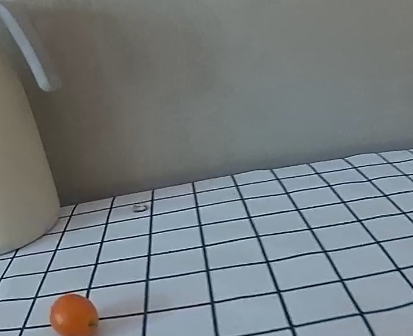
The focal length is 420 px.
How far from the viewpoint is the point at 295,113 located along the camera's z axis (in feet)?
1.67

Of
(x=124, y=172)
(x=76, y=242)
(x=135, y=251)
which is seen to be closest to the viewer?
(x=135, y=251)

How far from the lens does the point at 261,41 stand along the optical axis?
18.91 inches

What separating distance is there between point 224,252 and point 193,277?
0.04 meters

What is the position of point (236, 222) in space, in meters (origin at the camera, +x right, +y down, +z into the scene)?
(0.028, 0.049, 0.390)

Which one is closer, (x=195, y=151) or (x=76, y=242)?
(x=76, y=242)

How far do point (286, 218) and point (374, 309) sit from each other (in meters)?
0.15

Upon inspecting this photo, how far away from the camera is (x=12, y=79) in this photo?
0.39 metres

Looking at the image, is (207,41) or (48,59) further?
(207,41)

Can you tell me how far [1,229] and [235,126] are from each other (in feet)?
0.94

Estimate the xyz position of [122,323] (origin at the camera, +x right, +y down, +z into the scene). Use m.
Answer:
(-0.056, 0.105, 0.273)

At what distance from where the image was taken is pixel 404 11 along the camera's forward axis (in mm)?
481

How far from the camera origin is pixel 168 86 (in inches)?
19.12

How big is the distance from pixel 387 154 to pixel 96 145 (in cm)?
35.5

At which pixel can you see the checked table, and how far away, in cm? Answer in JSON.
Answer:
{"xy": [370, 266], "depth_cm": 29.8}

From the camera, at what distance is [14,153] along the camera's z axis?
1.289 feet

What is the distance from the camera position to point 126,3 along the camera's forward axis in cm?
45.5

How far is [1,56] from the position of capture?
386 millimetres
